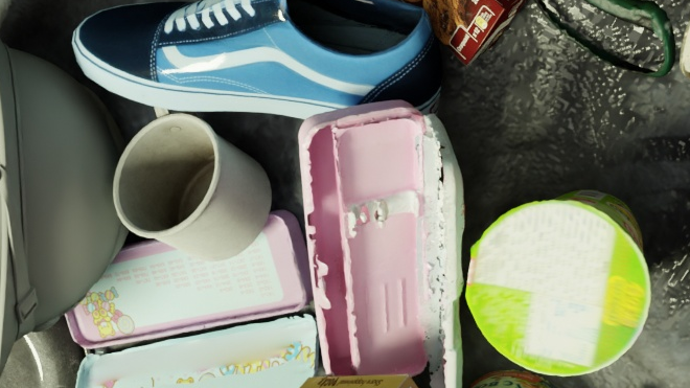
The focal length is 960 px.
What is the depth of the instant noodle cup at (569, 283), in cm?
55.7
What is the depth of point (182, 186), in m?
0.61
